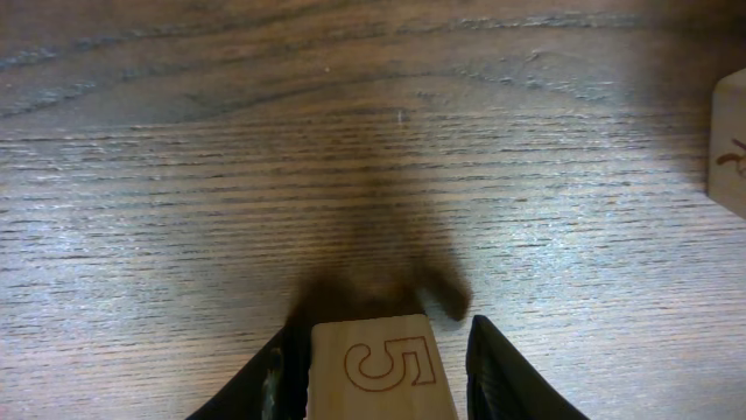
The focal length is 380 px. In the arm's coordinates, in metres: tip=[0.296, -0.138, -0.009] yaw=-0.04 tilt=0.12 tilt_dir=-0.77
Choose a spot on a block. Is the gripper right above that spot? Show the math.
Block: pixel (377, 379)
Where the gripper would land: (369, 344)
Gap right in the image: about 0.001 m
Gap up in the image: about 0.005 m, ignoring height (the point only appears below the landing spot because of the viewpoint)
Image right, in the arm's axes = (cos(yaw), sin(yaw)) = (cos(-0.04), sin(-0.04)) = (0.999, -0.040)
Image up, in the arm's axes = (-sin(yaw), cos(yaw)) = (0.040, 0.999)
Move = gap right * image right + gap up * image up = 0.001 * (0.999, -0.040) + 0.005 * (0.040, 0.999) = (0.001, 0.005) m
Target = tip + move = (0.296, -0.138) + (0.001, 0.005) = (0.297, -0.133) m
Length of the move = sqrt(0.001^2 + 0.005^2) = 0.005 m
Lined up (within 0.02 m)? 0.005 < 0.02, so yes
